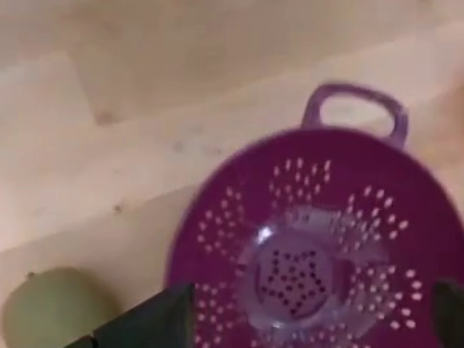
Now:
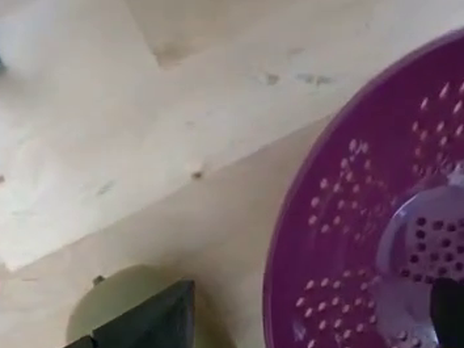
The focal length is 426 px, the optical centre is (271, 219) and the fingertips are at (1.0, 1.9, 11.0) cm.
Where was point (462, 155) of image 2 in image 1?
[302, 209]
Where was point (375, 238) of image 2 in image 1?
[244, 261]
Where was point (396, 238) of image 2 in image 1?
[259, 263]
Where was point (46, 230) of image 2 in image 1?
out of view
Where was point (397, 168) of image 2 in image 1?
[261, 214]
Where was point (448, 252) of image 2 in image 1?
[294, 276]
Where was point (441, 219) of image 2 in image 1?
[289, 252]
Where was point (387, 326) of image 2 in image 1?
[250, 326]
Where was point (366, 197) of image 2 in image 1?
[238, 232]
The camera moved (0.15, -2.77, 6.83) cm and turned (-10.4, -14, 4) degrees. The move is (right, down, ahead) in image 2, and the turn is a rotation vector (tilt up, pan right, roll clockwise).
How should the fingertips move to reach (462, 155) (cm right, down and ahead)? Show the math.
In image 1: (302, 209)
Lens distortion: small
Corrected for the turn = (302, 209) rotated by (10.4, 14, -4) degrees = (409, 121)
Parallax in x = 409 - 462 = -53 px
Pixels from centre = 409 - 271 = 138 px
Depth = (focal length · move right - pixels from centre · move ahead) / parallax = (426 · 0.15 - 138 · 6.83) / (-53) = (63.9 - 942.54) / (-53) = -878.64 / (-53) = 16.6 cm
Right of the camera = (x - centre x) · depth / focal length = (462 - 271) · 16.6 / 426 = 7.4 cm
Down from the camera = (y - centre y) · depth / focal length = (155 - 219) · 16.6 / 426 = -2.5 cm
Offset = (right, down, depth) - fingertips = (7.4, -2.5, 16.6) - (1.0, 1.9, 11.0) = (6.4, -4.4, 5.6) cm
Between the fingers? no
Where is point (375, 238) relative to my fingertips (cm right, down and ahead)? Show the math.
In image 1: (244, 261)
Lens distortion: small
Corrected for the turn = (244, 261) rotated by (10.4, 14, -4) degrees = (349, 181)
Parallax in y = 181 - 238 = -57 px
Pixels from centre = 181 - 219 = -38 px
Depth = (focal length · move down - pixels from centre · move ahead) / parallax = (426 · (-2.77) - (-38) · 6.83) / (-57) = (-1180.02 - (-259.54)) / (-57) = -920.48 / (-57) = 16.1 cm
Right of the camera = (x - centre x) · depth / focal length = (375 - 271) · 16.1 / 426 = 3.9 cm
Down from the camera = (y - centre y) · depth / focal length = (238 - 219) · 16.1 / 426 = 0.7 cm
Offset = (right, down, depth) - fingertips = (3.9, 0.7, 16.1) - (1.0, 1.9, 11.0) = (2.9, -1.2, 5.1) cm
Between the fingers? no
